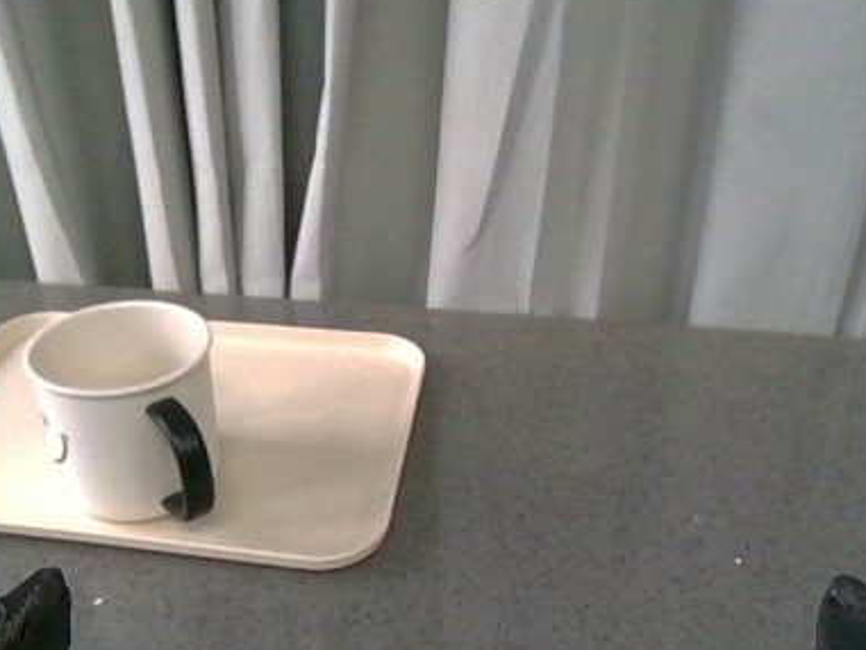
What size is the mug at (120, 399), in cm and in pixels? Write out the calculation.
True size: about 12.3 cm
Edges: (115, 304), (128, 522)
Apparent size = sqrt((128 - 115)^2 + (522 - 304)^2) = 218 px
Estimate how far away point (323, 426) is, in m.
0.554
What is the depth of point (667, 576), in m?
0.441
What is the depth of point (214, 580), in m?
0.442
